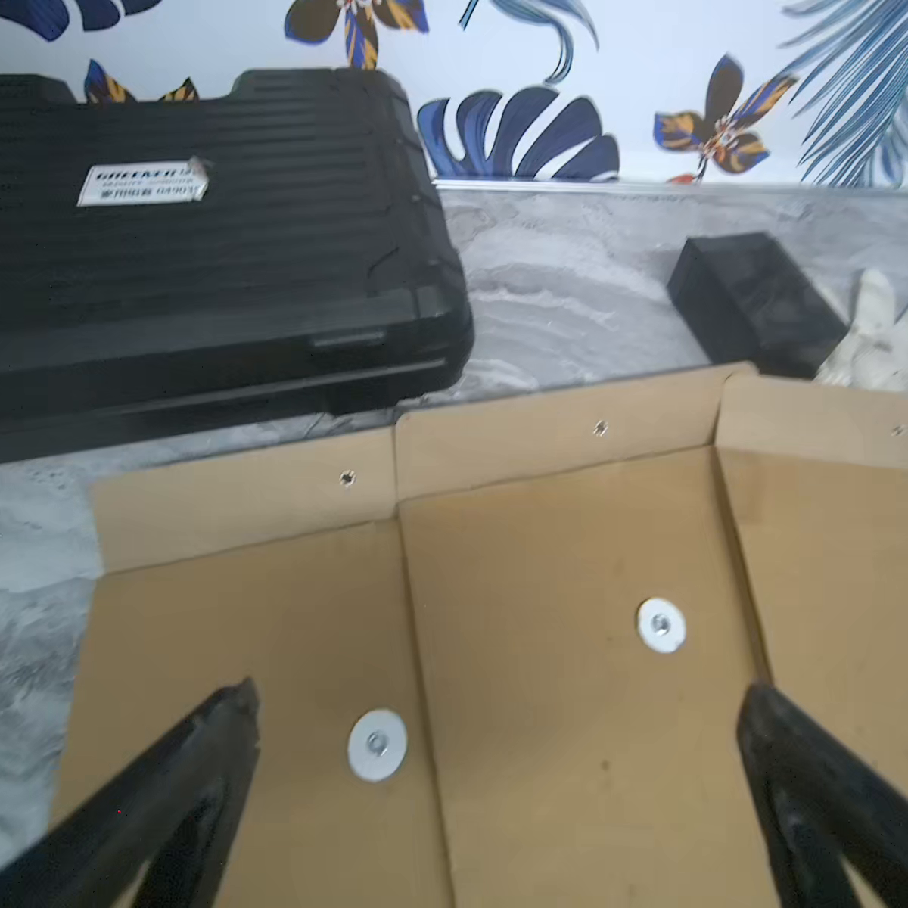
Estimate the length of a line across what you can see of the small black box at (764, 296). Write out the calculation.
True size ≈ 8.7 cm
Edge pixels: (702, 348), (799, 268)
Apparent size = √((799 − 702)² + (348 − 268)²) = 126 px
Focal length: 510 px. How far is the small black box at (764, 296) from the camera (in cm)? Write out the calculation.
Depth = focal length × true size / apparent size = 510 × 8.7 / 126 = 35.2 cm
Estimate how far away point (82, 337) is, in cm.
23.1
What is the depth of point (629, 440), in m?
0.308
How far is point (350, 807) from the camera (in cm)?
20.6
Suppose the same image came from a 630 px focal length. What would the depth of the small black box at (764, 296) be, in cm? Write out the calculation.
Depth = focal length × true size / apparent size = 630 × 8.7 / 126 = 43.5 cm
